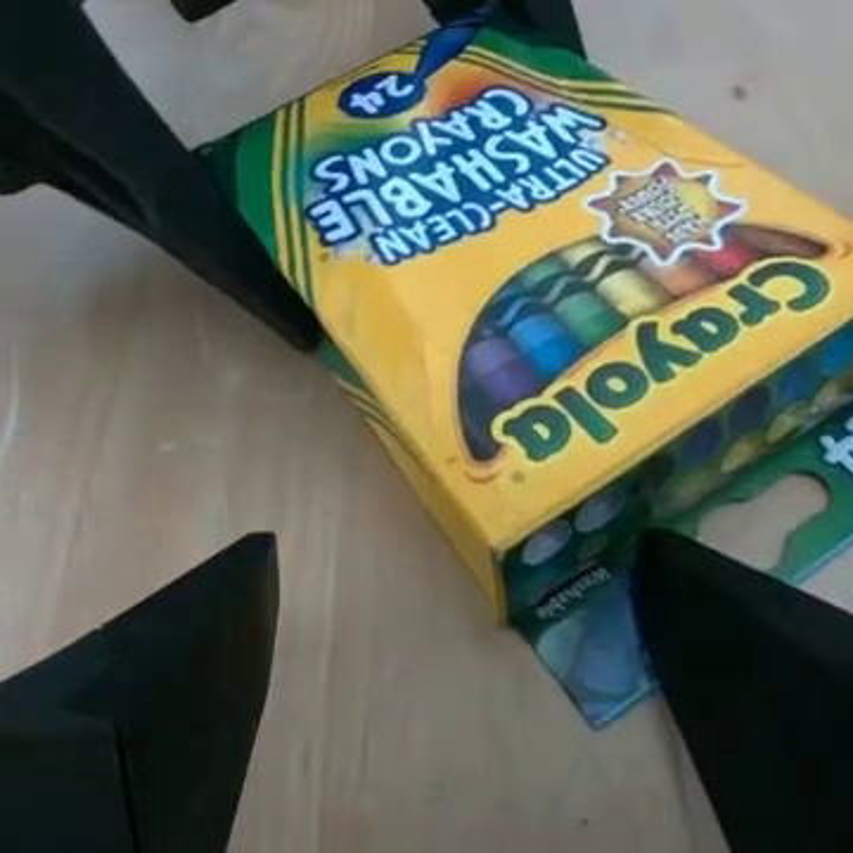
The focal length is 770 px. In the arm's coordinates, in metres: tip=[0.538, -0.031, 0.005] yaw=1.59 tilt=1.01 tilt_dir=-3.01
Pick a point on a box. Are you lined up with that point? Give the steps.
Box: pixel (607, 311)
Spot straight below the gripper: (457, 563)
Error right in the picture ≈ 0.023 m
Error up in the picture ≈ 0.025 m
Picture right, in the arm's axes = (cos(yaw), sin(yaw)) = (cos(1.59), sin(1.59)) = (-0.019, 1.000)
Picture up, in the arm's axes = (-sin(yaw), cos(yaw)) = (-1.000, -0.019)
Move = error right · picture right + error up · picture up = 0.023 · (-0.019, 1.000) + 0.025 · (-1.000, -0.019) = (-0.025, 0.023) m
New position = tip + move = (0.538, -0.031) + (-0.025, 0.023) = (0.513, -0.008) m
Distance to move = √((-0.025)² + 0.023²) = 0.034 m
Lined up (within 0.02 m)? 0.034 ≥ 0.02, so no
